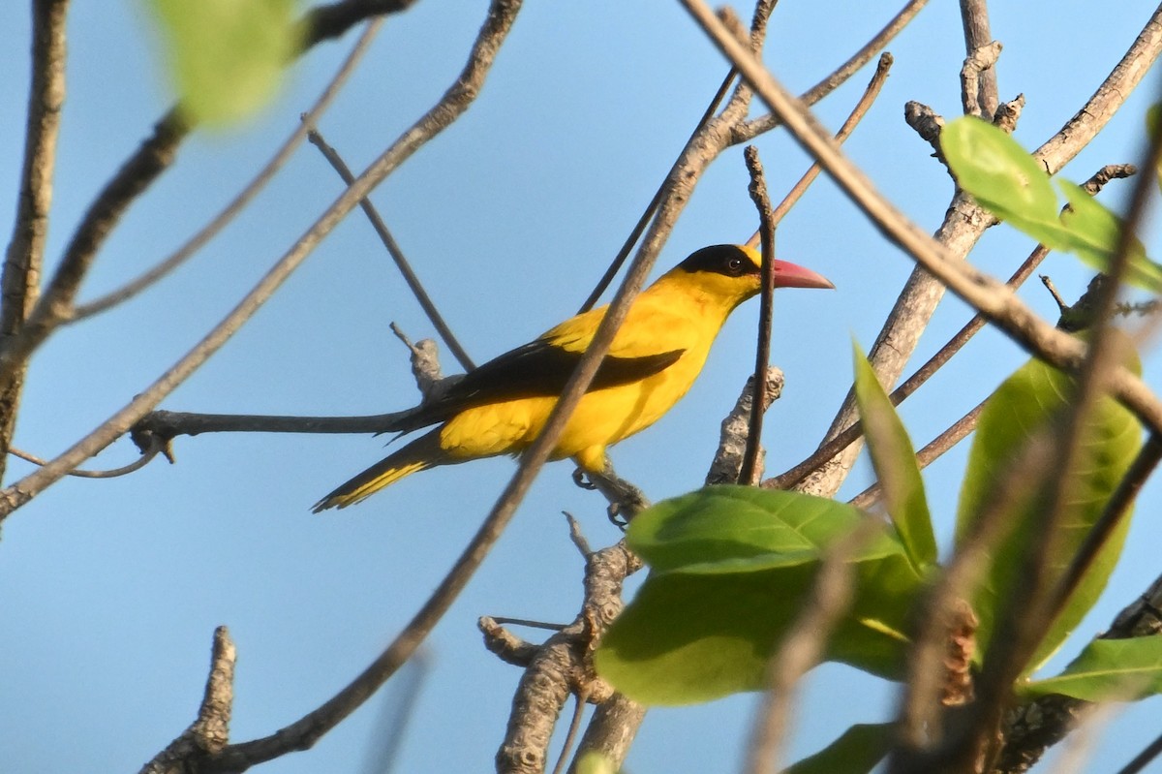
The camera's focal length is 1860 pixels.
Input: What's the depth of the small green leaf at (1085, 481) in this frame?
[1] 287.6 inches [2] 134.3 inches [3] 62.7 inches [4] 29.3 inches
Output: 4
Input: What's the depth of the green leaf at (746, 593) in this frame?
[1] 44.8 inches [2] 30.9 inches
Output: 2
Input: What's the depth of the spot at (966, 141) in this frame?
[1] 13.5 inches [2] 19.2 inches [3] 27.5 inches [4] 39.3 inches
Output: 3
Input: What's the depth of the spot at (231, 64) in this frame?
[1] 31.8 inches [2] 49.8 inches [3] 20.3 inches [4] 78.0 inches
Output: 3
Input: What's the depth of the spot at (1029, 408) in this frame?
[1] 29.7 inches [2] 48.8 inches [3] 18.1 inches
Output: 1
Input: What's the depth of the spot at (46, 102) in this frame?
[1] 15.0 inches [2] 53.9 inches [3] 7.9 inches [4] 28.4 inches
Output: 4
